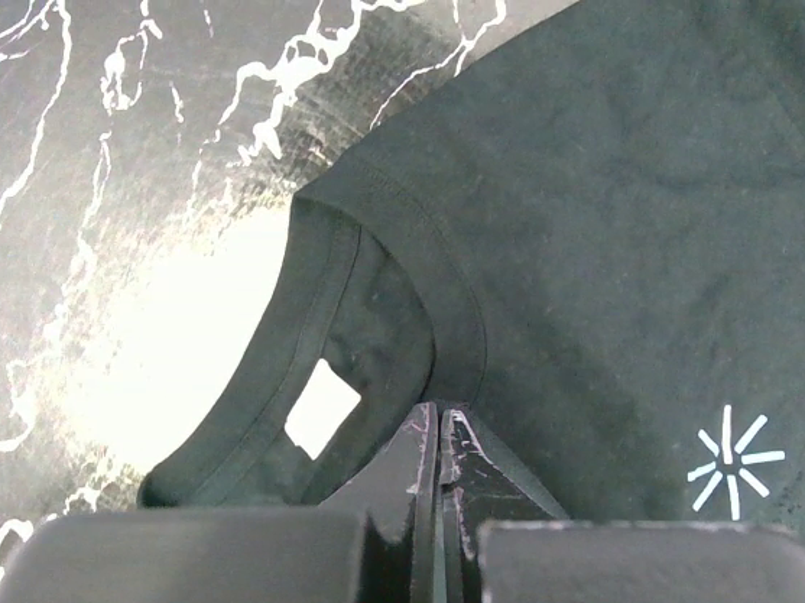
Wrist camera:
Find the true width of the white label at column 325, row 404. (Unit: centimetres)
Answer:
Best guess: 2.1 centimetres.
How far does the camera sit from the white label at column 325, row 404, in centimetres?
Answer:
Somewhere near 24.0 centimetres.
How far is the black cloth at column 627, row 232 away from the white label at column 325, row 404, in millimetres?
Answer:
~147 millimetres
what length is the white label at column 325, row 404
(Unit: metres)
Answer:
I'd guess 0.035 metres.
